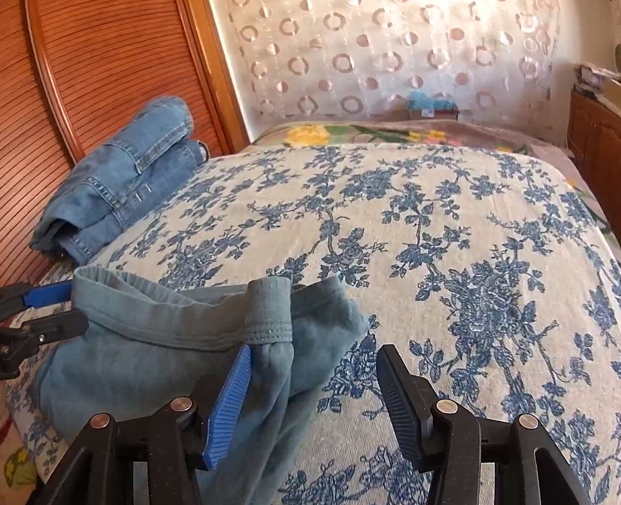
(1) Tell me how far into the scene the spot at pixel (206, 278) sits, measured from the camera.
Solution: ~22.0 centimeters
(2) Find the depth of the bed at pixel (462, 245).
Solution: ~19.1 centimeters
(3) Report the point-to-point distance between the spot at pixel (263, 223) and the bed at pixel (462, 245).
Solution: ~17.0 centimeters
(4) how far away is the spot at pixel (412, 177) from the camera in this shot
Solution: ~27.6 centimeters
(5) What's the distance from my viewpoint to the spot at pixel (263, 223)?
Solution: ~26.1 centimeters
